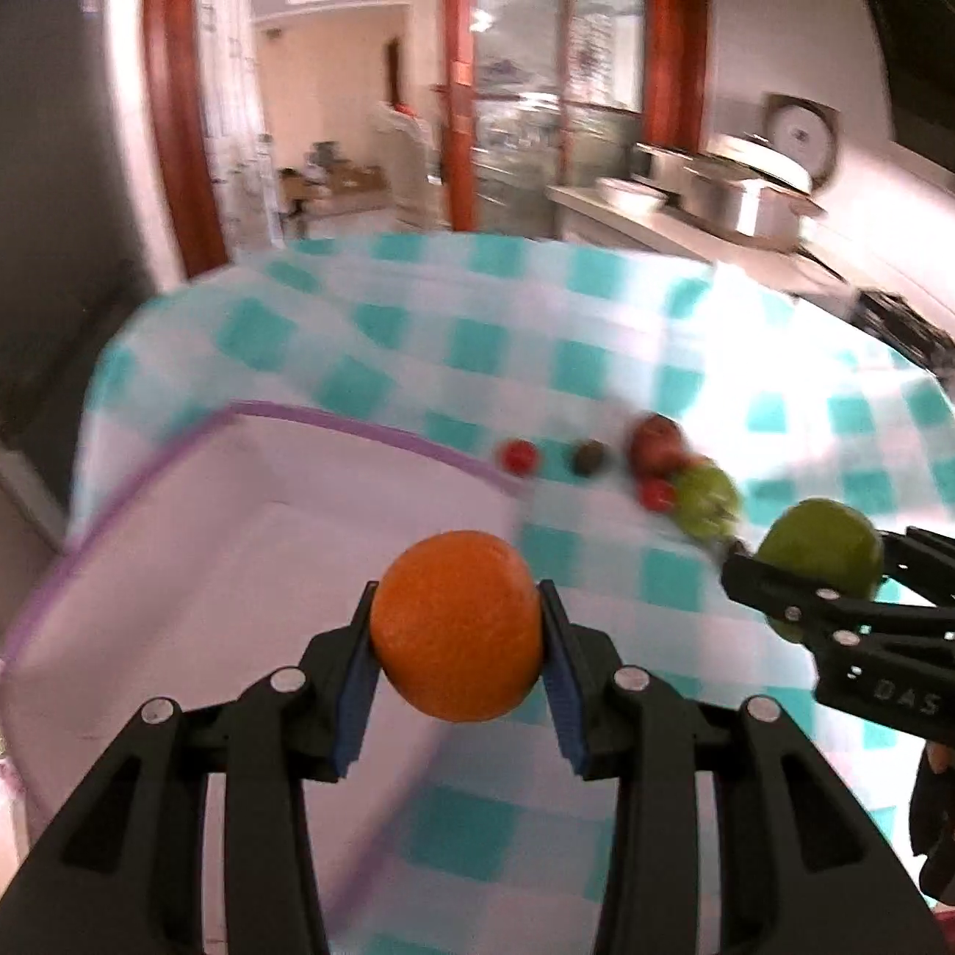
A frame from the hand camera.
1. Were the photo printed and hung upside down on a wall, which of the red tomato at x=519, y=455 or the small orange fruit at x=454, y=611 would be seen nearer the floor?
the red tomato
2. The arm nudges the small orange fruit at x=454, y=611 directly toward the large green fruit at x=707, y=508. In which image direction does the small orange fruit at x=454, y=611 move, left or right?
right
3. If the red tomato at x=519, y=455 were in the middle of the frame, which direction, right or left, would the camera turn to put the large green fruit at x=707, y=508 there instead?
right
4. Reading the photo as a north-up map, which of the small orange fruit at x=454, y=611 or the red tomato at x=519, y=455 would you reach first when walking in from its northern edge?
the red tomato
